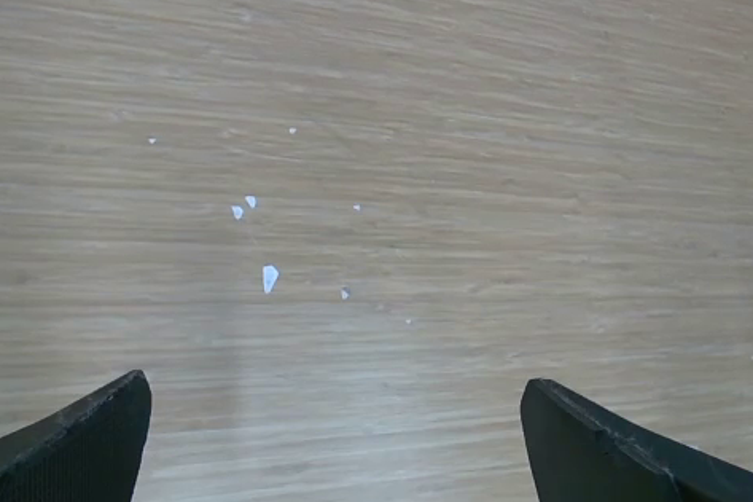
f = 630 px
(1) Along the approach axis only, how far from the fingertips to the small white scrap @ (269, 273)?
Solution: Along the tool axis, the small white scrap @ (269, 273) sits beyond the tool tip by 16.4 cm.
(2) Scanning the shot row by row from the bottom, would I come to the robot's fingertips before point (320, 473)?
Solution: No.
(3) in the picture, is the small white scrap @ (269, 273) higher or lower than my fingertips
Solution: The small white scrap @ (269, 273) is higher in the picture.
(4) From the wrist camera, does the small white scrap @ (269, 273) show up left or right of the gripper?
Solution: The small white scrap @ (269, 273) lies to the gripper's left.
